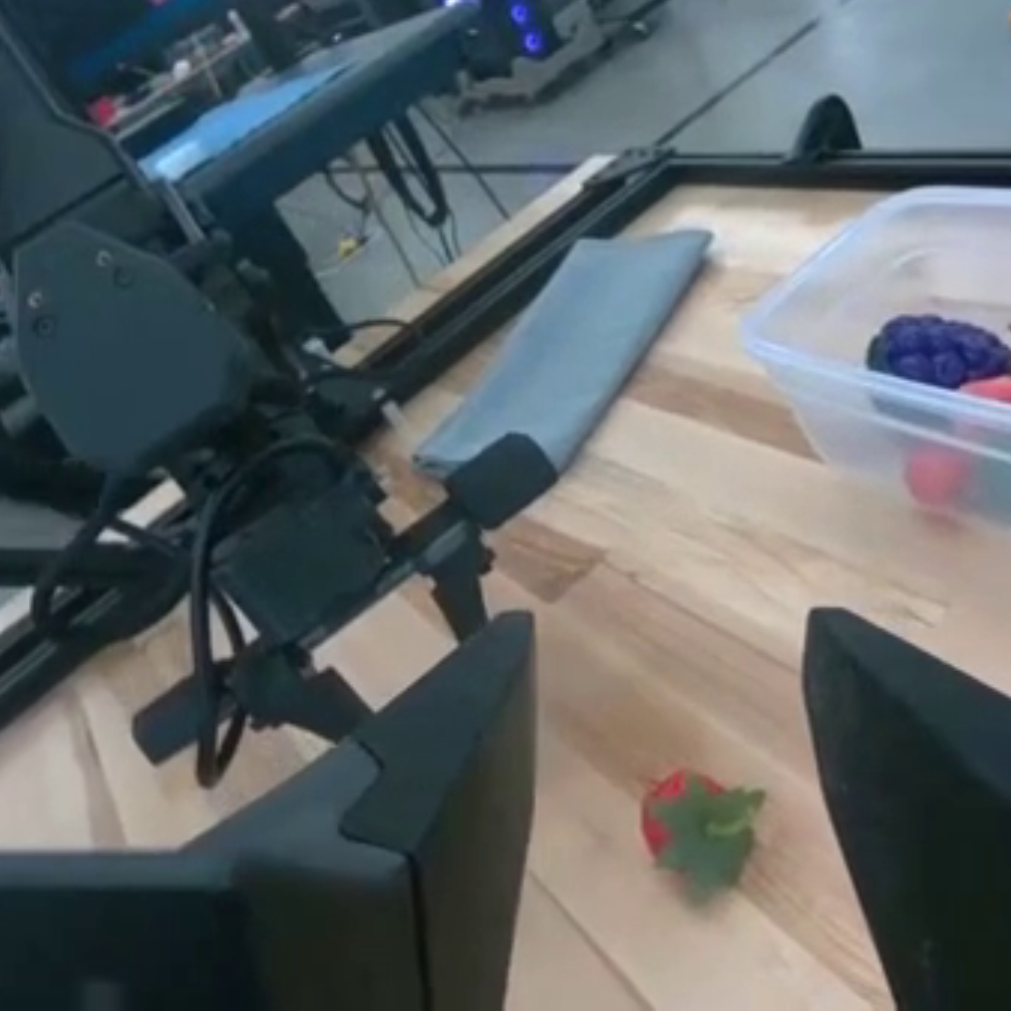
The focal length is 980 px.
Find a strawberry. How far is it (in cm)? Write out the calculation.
Pixel: (701, 815)
Edges: (640, 819), (749, 851)
Size in pixels = sqrt((749 - 640)^2 + (851 - 819)^2) = 114 px
Real size: about 3.7 cm
Distance from the camera = focal length * real size / size in pixels = 980 * 3.7 / 114 = 31.8 cm
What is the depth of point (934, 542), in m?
0.397
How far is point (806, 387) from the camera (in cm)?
40.3
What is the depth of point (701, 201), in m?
0.757
